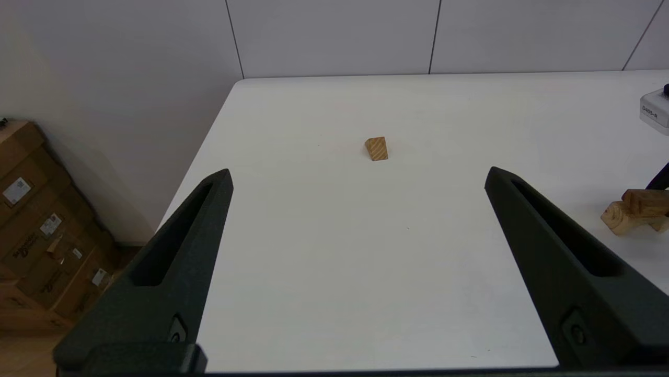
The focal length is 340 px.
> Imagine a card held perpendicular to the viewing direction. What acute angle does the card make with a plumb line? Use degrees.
43°
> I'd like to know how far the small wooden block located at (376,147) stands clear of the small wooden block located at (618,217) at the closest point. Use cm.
28.0 centimetres
